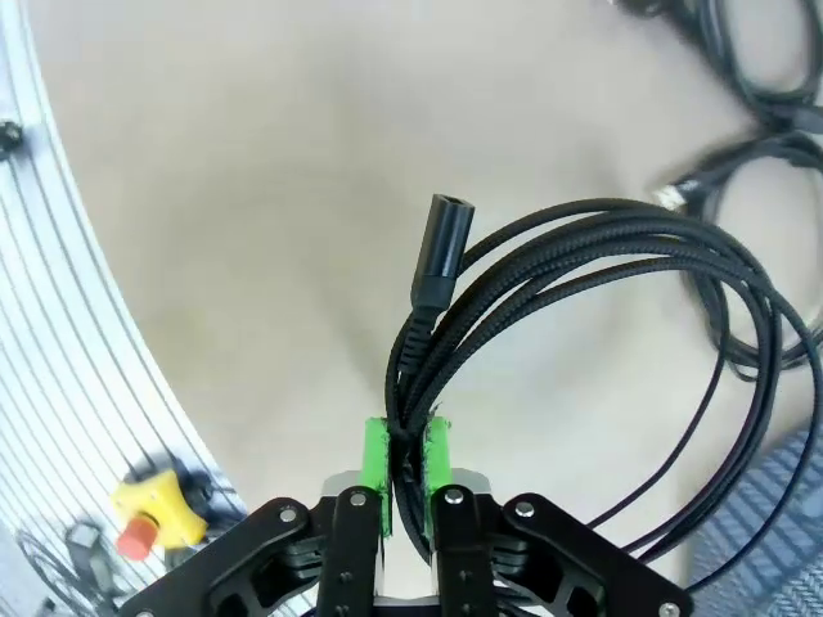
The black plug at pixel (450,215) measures 11 mm across.
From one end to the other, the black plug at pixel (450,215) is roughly 50 mm.
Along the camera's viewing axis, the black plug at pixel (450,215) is 118 mm out.
